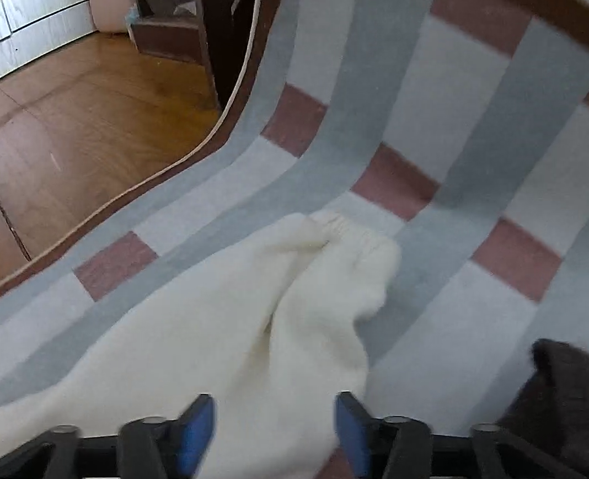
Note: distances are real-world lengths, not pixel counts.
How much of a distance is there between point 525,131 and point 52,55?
4.271 feet

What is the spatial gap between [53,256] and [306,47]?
13.02 inches

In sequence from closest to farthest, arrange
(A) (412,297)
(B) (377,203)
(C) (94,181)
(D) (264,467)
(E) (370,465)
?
(E) (370,465)
(D) (264,467)
(A) (412,297)
(B) (377,203)
(C) (94,181)

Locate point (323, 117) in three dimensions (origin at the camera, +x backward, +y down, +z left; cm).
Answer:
(-41.2, -12.6, -3.0)

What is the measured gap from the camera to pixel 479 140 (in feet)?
1.072

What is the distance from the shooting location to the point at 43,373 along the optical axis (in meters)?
0.279

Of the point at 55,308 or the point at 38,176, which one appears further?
the point at 38,176

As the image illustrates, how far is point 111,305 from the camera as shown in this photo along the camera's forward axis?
1.082 feet

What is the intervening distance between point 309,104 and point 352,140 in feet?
0.195

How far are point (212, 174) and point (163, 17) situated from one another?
0.576 m

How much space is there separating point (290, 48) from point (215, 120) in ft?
0.722

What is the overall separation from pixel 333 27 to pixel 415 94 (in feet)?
0.304

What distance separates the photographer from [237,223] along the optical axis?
391 millimetres

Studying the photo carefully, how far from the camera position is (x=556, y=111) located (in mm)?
270

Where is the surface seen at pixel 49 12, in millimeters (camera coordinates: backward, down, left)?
(-997, -769, 745)

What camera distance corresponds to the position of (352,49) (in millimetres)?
339

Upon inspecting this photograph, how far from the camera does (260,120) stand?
0.470 metres

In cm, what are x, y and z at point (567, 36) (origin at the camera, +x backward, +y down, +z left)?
(-22.6, -15.9, -19.7)

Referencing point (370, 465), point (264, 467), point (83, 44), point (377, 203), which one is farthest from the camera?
point (83, 44)

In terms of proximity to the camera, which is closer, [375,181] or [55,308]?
[55,308]

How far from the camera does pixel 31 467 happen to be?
65 mm

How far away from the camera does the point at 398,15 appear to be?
293 mm

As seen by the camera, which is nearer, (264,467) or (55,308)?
(264,467)
